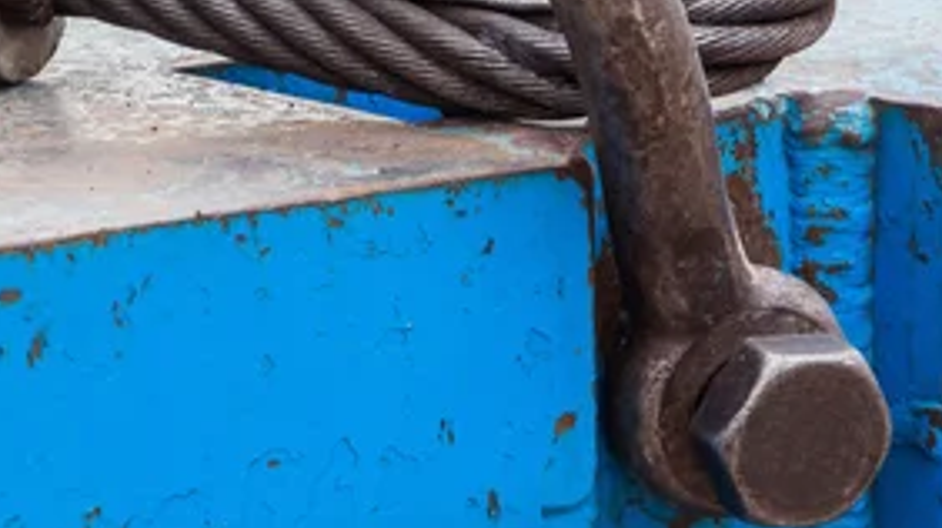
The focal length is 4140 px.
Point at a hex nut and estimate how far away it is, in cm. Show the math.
Position in the image: (793, 429)
Edges: (753, 522), (833, 335)
Size in pixels = √((833 - 753)² + (522 - 335)²) = 203 px
Physical size ≈ 5.6 cm
Depth = focal length × physical size / size in pixels = 4140 × 5.6 / 203 = 114.2 cm
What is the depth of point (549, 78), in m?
1.180
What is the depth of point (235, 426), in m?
1.115
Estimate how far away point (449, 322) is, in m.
1.135
